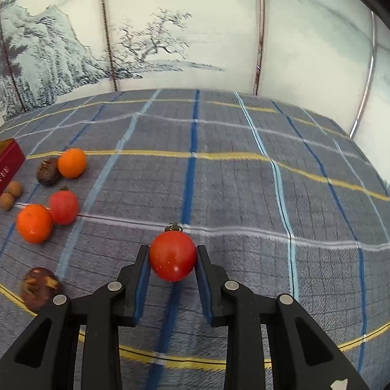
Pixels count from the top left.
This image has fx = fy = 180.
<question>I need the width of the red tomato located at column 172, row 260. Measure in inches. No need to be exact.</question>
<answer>I'd estimate 1in.</answer>
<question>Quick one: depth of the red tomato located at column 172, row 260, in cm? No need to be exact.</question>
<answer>The camera is 10cm from the red tomato located at column 172, row 260.</answer>
